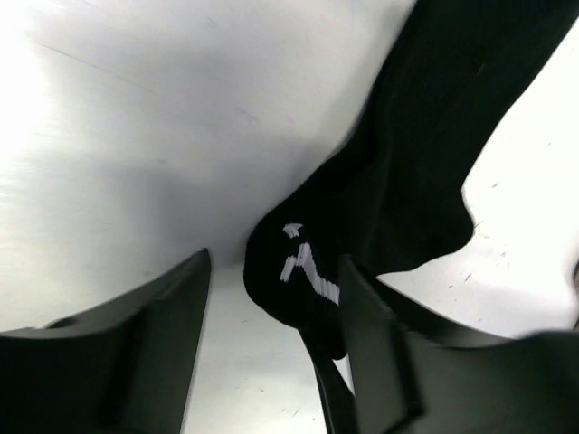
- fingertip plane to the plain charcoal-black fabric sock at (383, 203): 4.0 cm.
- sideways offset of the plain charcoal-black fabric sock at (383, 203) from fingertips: Right: 5.4 cm.
